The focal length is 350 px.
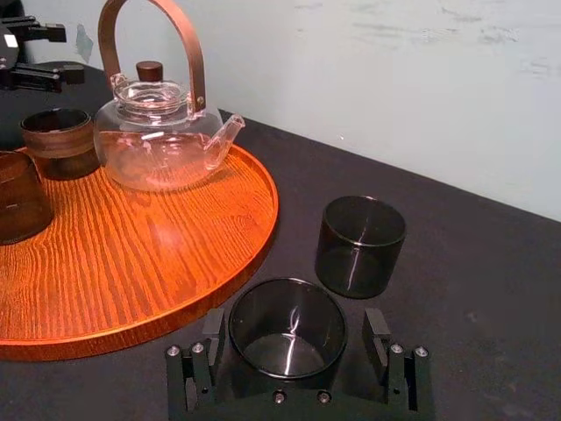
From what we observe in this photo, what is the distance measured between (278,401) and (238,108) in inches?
20.91

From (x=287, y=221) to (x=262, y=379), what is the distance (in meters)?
0.196

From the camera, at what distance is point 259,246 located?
0.299m

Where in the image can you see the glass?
(287, 330)

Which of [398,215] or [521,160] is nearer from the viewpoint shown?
[398,215]

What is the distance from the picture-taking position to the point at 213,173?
1.362ft

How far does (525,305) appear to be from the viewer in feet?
0.929

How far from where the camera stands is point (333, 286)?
281 mm

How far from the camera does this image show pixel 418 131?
0.436 metres

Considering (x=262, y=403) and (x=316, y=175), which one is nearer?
(x=262, y=403)

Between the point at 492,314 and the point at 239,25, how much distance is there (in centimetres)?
49.1

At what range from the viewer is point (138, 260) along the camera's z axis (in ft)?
0.961

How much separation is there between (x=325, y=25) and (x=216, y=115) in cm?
19.4

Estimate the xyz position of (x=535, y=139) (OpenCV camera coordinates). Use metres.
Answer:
(0.274, -0.083, 0.370)

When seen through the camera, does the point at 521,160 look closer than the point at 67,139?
No

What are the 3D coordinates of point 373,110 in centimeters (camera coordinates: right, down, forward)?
(12.1, -13.9, 45.7)

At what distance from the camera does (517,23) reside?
0.334 m

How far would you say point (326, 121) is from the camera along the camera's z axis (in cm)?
50.4
